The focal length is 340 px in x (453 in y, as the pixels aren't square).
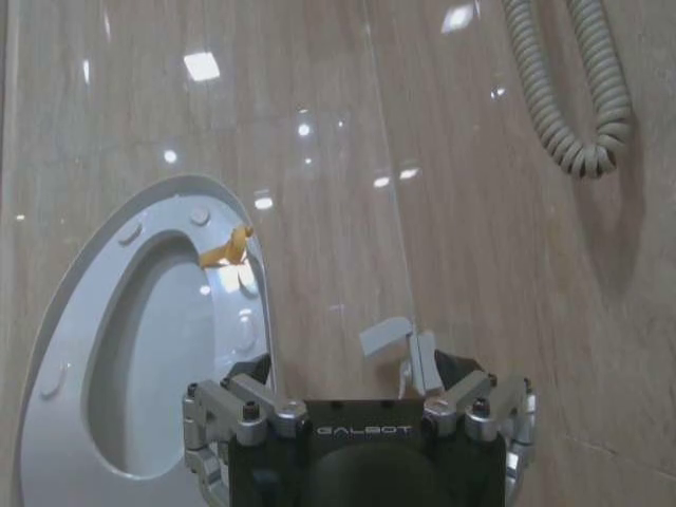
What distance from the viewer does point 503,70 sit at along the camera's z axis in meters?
0.340

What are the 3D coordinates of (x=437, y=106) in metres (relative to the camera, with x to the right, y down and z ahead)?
(0.149, -0.176, 0.533)

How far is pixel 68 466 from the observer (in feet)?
1.555

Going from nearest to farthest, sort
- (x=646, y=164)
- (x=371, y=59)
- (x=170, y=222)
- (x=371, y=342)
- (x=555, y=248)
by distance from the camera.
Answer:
1. (x=646, y=164)
2. (x=555, y=248)
3. (x=170, y=222)
4. (x=371, y=342)
5. (x=371, y=59)

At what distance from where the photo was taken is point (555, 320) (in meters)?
0.301

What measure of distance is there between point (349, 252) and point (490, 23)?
0.596 meters

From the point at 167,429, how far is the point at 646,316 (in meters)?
0.598

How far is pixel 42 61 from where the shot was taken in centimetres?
98.5

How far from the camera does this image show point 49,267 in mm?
887

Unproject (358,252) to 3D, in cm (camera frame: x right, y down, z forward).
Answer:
(4.4, -0.8, 90.6)

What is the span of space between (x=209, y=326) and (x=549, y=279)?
0.501 m

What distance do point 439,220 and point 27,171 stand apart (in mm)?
1093

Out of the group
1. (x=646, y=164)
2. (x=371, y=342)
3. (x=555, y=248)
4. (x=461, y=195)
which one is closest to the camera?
(x=646, y=164)

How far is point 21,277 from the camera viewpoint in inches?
34.75

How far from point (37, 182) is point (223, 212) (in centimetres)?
69.6

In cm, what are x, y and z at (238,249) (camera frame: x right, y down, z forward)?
(-17.0, -0.9, 56.4)

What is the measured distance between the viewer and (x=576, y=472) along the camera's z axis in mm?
291

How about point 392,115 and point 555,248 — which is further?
point 392,115

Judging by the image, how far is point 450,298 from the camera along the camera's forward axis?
1.882 ft

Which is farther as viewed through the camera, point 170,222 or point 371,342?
point 371,342

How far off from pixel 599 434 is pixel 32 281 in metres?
1.178

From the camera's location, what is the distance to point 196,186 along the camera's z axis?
2.194 feet

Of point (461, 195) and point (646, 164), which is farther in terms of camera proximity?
point (461, 195)
